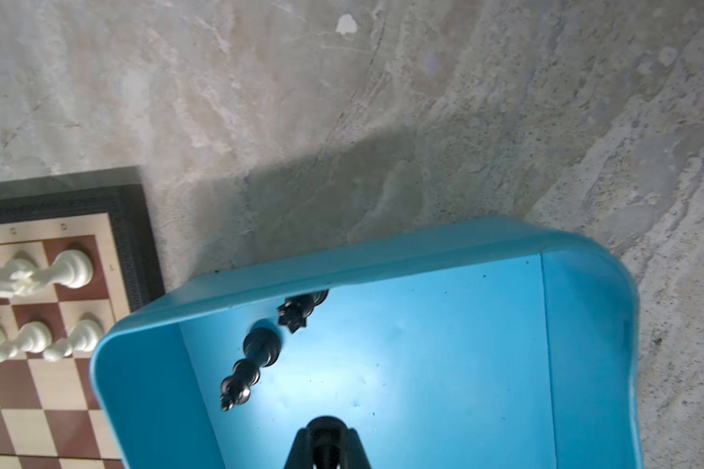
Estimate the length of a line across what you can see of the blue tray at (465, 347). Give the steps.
Physical span: about 17.9 cm
Opposite edges: (93, 384), (633, 384)
Span in pixels = 633 - 93 = 540 px
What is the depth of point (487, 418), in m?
0.16
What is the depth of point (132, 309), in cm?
16.2
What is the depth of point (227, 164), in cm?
15.2
